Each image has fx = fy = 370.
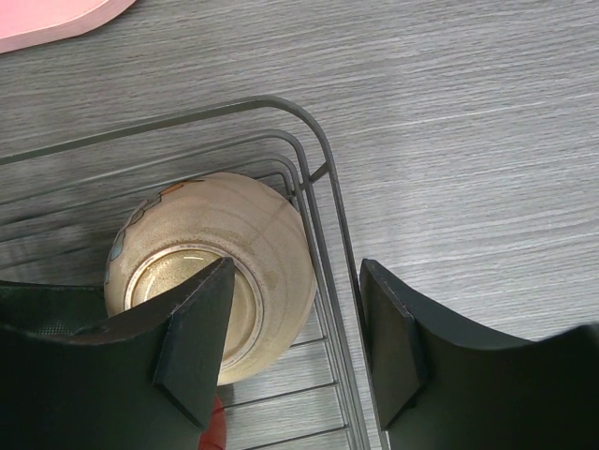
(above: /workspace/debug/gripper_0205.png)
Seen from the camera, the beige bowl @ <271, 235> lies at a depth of 16 cm.
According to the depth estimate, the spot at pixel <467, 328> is 8 cm from the camera.
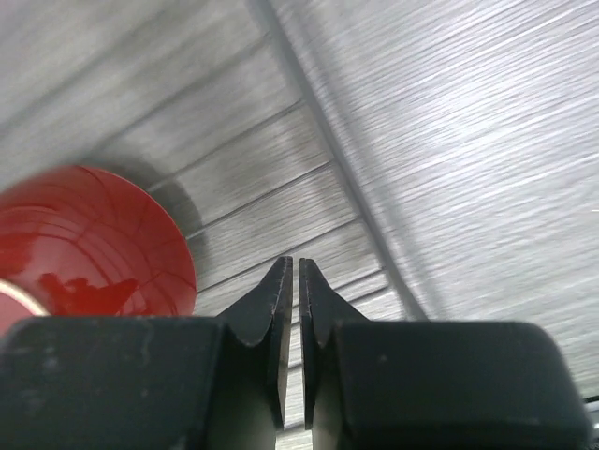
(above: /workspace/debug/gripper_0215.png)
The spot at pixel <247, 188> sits 20 cm from the camera.
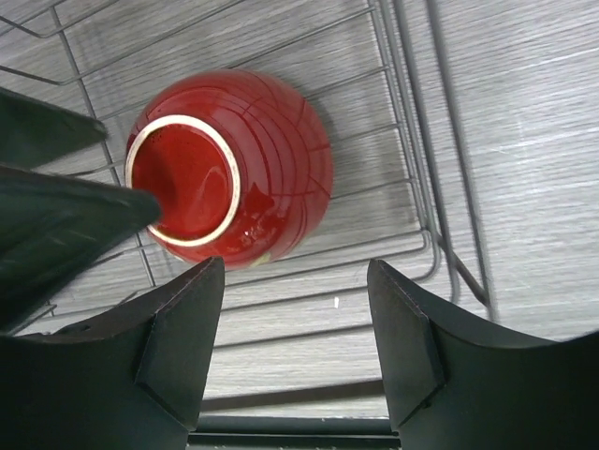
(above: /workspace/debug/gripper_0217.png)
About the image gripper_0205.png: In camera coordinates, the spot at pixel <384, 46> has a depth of 23 cm.
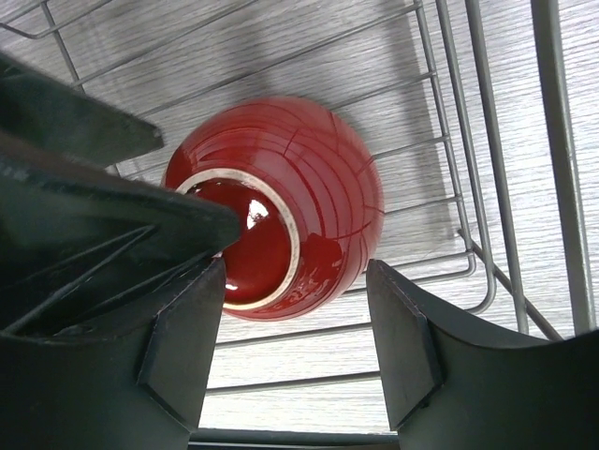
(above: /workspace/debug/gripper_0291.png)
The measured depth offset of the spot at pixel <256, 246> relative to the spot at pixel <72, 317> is 3 cm.
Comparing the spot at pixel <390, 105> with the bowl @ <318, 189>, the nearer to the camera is the bowl @ <318, 189>.
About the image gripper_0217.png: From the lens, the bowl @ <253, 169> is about 16 cm away.
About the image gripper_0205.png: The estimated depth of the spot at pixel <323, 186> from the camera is 24 cm.
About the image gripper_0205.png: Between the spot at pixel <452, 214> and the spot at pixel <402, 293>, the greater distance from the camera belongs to the spot at pixel <452, 214>.
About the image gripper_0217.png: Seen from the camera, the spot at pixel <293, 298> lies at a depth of 26 cm.
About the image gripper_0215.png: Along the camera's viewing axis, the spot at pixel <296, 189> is 20 cm out.
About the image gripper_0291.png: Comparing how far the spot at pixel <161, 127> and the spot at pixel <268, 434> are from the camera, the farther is the spot at pixel <268, 434>.
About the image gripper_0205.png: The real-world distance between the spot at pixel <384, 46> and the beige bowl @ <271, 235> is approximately 15 cm.
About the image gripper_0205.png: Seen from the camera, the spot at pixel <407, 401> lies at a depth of 8 cm.
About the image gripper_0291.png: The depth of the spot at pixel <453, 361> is 7 cm.
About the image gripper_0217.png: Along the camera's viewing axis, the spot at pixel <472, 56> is 20 cm out.
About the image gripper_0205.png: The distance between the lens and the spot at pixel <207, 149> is 23 cm.
